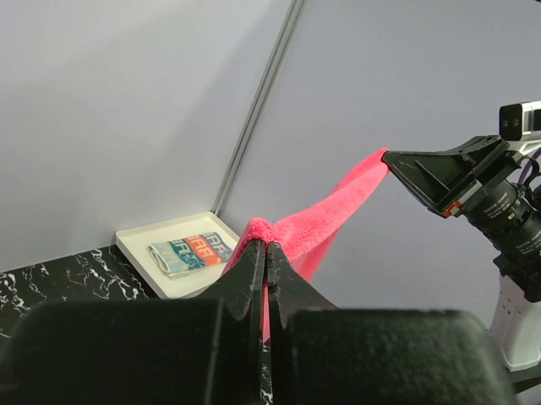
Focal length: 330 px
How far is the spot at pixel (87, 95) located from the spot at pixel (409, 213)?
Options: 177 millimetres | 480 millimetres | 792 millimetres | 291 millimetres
792 millimetres
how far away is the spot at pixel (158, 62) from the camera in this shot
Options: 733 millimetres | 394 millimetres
733 millimetres
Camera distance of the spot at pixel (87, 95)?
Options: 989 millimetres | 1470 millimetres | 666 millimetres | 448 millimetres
666 millimetres
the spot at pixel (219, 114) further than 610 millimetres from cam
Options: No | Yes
Yes
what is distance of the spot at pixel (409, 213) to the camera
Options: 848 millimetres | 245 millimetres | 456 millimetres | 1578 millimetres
848 millimetres
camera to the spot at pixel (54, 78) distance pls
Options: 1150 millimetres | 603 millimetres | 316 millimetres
603 millimetres
